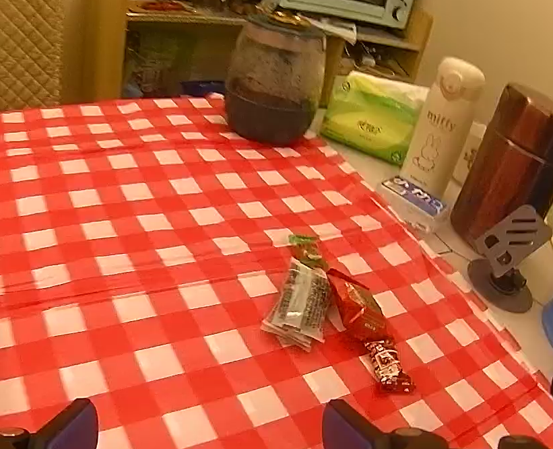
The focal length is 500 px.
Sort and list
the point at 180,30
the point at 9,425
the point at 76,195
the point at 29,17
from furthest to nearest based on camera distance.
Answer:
the point at 180,30 > the point at 29,17 > the point at 76,195 > the point at 9,425

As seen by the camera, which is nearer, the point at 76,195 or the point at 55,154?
the point at 76,195

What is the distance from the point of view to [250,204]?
54.3cm

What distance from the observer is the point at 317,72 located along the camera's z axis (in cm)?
64.5

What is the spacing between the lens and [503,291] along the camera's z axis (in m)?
0.528

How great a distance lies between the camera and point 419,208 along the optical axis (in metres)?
0.576

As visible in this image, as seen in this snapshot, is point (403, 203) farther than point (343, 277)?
Yes

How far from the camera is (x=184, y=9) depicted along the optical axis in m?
1.128

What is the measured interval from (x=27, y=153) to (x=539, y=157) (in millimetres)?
586

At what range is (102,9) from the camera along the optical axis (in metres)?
1.117

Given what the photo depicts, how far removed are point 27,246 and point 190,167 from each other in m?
0.224

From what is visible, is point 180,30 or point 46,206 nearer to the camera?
point 46,206

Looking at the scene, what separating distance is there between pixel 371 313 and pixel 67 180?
33.6cm

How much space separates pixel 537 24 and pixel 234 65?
89.8cm

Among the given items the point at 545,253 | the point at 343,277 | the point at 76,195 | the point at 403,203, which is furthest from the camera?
the point at 545,253

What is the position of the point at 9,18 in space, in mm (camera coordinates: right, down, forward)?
(-612, -514, 1005)

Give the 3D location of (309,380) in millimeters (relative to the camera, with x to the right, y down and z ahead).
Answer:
(26, 116, 364)

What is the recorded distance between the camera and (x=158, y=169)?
560 millimetres

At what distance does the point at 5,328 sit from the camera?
1.072 ft

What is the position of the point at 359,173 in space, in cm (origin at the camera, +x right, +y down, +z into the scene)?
(11.4, -7.1, 68.1)

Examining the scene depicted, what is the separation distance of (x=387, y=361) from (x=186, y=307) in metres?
0.166

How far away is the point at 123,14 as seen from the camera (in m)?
0.997

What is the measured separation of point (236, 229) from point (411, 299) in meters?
0.186
